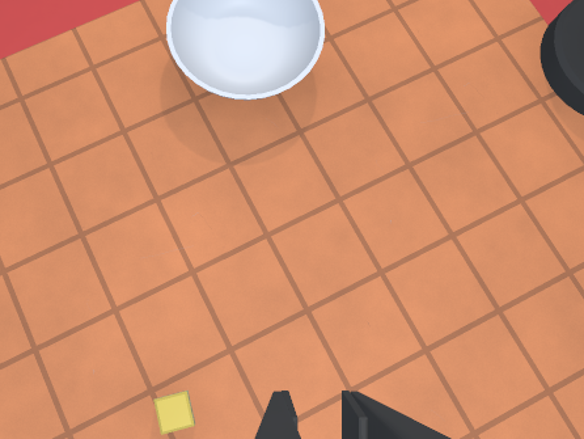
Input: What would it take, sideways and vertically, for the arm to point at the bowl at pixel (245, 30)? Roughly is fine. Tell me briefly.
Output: Roughly 0 inches left and 7 inches up.
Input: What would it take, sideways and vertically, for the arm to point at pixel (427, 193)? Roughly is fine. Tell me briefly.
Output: Roughly 4 inches right and 3 inches up.
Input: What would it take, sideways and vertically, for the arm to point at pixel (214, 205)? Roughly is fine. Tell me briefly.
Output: Roughly 1 inch left and 2 inches up.
